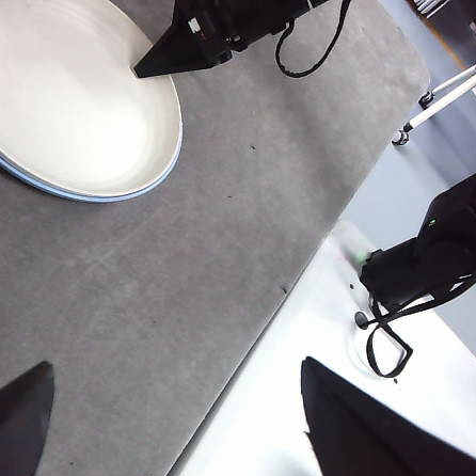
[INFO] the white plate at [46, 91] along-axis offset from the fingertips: 32.4 centimeters.
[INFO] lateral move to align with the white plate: Left by 11.2 centimeters.
